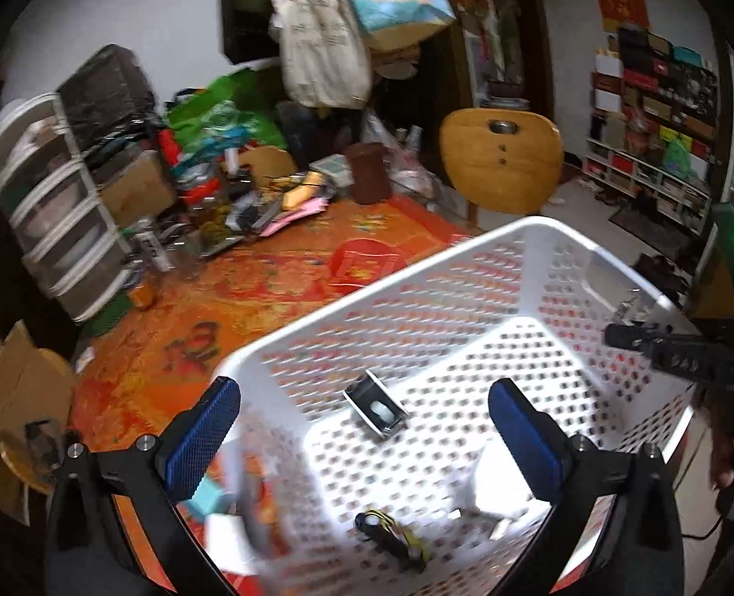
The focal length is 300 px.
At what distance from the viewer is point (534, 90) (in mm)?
2246

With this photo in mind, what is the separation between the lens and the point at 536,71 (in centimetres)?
207.5

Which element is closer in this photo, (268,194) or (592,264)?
(592,264)

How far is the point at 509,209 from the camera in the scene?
905 mm

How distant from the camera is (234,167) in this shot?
0.93 meters

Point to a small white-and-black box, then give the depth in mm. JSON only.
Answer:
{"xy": [375, 409], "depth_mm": 240}

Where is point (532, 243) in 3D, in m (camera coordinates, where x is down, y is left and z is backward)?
(-0.050, -0.154, -0.241)

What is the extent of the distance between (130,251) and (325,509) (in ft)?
2.21

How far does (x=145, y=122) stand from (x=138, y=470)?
45.40 inches

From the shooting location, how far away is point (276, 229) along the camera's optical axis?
58.3 centimetres

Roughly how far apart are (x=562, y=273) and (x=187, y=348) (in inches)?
19.97

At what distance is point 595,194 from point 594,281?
8.635ft

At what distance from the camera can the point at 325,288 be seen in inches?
17.02

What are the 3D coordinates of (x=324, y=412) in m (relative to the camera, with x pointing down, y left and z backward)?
(0.108, 0.040, -0.261)

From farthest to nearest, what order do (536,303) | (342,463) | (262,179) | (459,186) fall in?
(459,186) > (262,179) > (536,303) > (342,463)

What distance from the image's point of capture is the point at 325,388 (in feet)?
0.81

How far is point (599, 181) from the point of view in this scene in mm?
1986

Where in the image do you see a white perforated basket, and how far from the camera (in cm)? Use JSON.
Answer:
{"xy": [541, 274], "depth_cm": 25.5}

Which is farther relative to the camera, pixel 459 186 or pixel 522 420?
pixel 459 186
